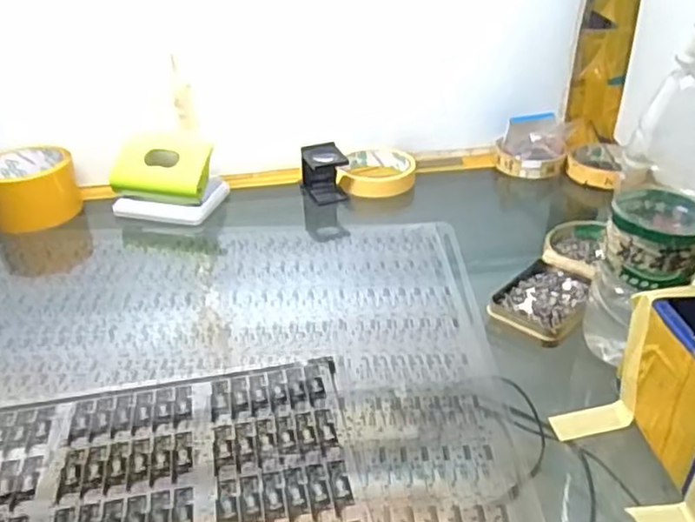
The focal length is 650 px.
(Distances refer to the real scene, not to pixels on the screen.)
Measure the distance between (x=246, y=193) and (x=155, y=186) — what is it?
11.2 centimetres

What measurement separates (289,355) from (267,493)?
0.399 ft

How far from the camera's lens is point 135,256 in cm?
60.1

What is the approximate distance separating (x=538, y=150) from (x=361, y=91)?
22.2 cm

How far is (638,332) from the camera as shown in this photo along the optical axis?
400mm

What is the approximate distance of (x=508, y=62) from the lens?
75.6cm

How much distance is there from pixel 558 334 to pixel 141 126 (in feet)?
1.80

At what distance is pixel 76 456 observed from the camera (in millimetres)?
395

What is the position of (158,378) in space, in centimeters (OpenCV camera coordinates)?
(-13.2, 8.3, 45.5)

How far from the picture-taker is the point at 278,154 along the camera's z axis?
0.80 m

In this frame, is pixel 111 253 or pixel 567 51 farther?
pixel 567 51

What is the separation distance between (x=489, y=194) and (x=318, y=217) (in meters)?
0.22

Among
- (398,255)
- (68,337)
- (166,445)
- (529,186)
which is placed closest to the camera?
(166,445)

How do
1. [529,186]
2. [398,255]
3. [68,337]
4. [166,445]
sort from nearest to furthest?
[166,445] < [68,337] < [398,255] < [529,186]

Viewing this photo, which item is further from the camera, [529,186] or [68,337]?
[529,186]

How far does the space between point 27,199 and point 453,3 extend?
0.51 metres

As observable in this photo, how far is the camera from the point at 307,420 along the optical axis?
16.47 inches

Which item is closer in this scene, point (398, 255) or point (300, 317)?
point (300, 317)

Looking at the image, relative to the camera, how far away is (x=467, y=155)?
0.79m

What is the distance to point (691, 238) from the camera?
39.6 cm

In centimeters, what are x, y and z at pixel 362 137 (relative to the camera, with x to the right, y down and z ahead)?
(1.9, -15.4, 80.8)

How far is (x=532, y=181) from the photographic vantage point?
738 millimetres

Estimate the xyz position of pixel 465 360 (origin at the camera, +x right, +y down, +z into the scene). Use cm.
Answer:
(8.5, 7.2, 46.7)
